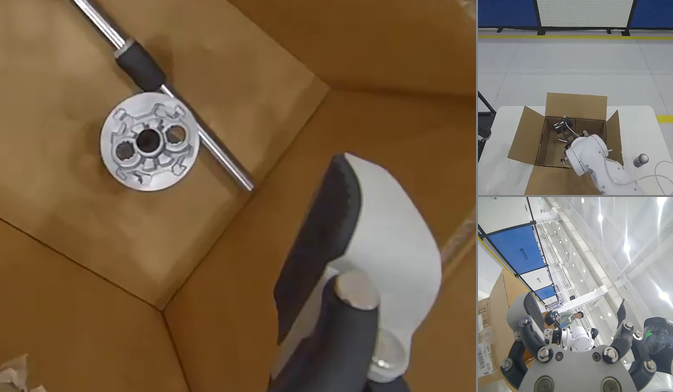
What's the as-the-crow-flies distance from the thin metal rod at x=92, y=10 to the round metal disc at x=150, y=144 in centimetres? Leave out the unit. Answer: 9.8
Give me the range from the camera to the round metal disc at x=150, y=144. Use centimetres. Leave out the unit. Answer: 23.2
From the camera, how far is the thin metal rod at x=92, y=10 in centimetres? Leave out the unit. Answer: 23.6
